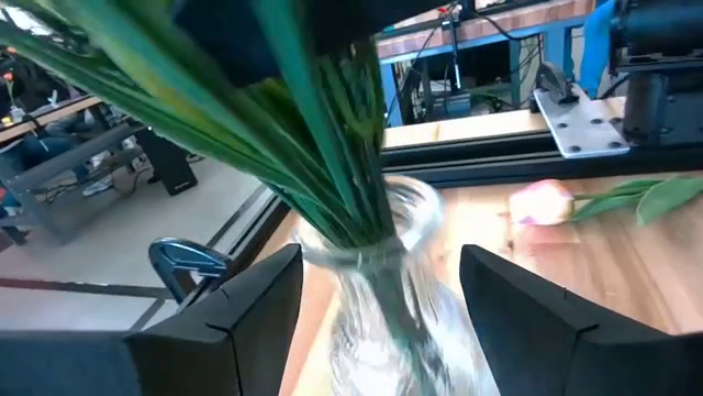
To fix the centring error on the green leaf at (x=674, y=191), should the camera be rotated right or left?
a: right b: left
a
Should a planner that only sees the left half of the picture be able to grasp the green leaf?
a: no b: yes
a
